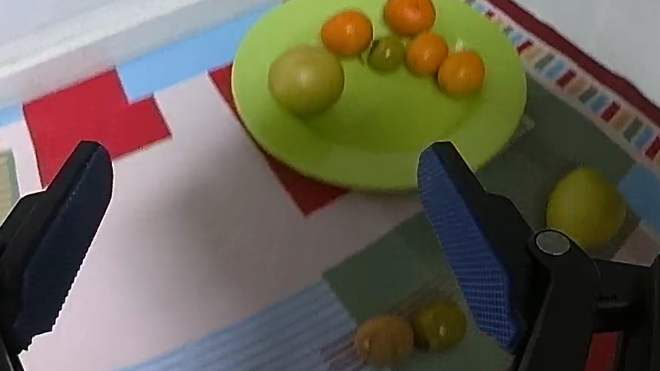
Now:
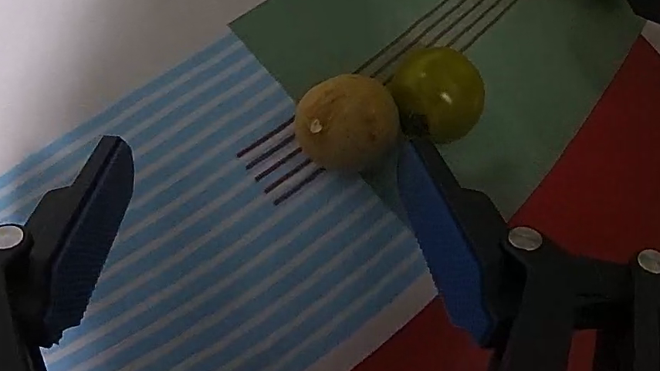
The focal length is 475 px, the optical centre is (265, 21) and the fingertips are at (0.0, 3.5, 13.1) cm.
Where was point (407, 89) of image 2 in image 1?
[421, 325]
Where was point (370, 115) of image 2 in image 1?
[396, 342]
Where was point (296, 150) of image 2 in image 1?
[354, 351]
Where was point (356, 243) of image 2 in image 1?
out of view
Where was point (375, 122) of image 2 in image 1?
[399, 344]
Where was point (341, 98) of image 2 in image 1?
[382, 329]
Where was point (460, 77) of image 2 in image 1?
[451, 321]
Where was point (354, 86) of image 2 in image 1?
[390, 323]
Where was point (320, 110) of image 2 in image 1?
[369, 334]
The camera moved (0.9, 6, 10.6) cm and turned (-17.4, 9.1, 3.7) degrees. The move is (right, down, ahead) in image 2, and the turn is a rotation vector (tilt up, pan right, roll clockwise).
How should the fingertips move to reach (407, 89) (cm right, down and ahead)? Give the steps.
Same point in image 1: (421, 325)
Lens distortion: too large to triangulate
Depth by eye ≈ 12.6 cm
Right of the camera ≈ 3.9 cm
Down from the camera ≈ 1.9 cm
Offset = (right, down, depth) − fingertips = (3.9, 1.9, 12.6) − (0.0, 3.5, 13.1) = (3.9, -1.6, -0.5) cm
Would closing now pinch that exact spot? maybe
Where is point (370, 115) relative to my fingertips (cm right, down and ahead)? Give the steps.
Same point in image 1: (396, 342)
Lens distortion: too large to triangulate
Depth by eye ≈ 11.9 cm
Right of the camera = (x − centre x) × depth ÷ focal length = (370 − 265) × 11.9 ÷ 475 = 2.6 cm
Down from the camera = (y − centre y) × depth ÷ focal length = (115 − 21) × 11.9 ÷ 475 = 2.4 cm
Offset = (right, down, depth) − fingertips = (2.6, 2.4, 11.9) − (0.0, 3.5, 13.1) = (2.6, -1.1, -1.2) cm
Would closing now pinch that exact spot? maybe
